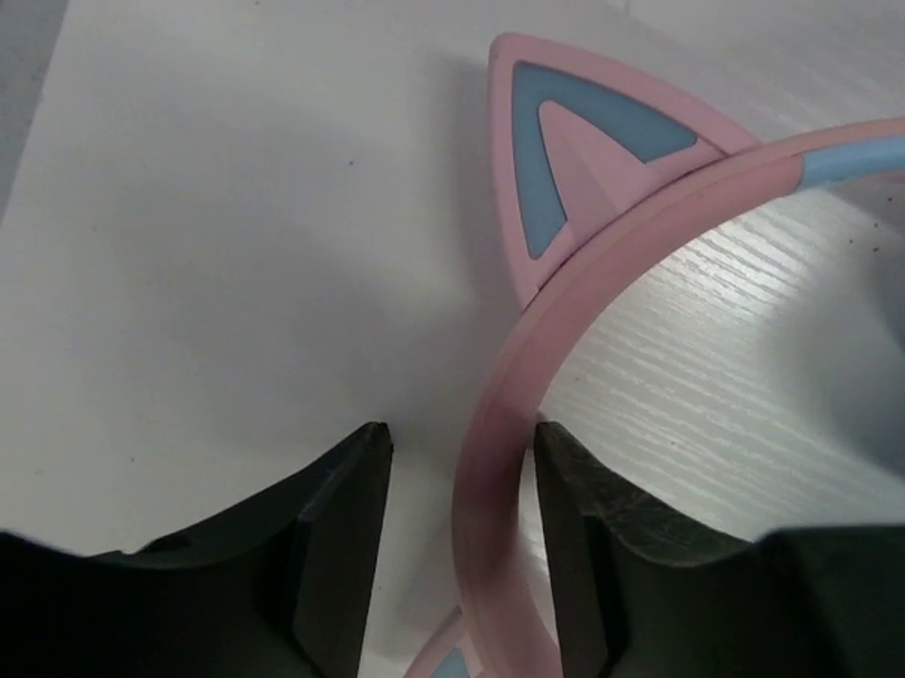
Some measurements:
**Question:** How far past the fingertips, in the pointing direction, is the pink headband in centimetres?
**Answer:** ~2.0 cm

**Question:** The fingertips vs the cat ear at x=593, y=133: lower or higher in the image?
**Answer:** lower

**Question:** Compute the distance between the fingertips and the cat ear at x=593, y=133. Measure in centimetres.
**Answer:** ~7.6 cm

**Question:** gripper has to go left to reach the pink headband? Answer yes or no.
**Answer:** no

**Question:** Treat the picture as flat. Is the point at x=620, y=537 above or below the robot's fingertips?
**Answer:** below

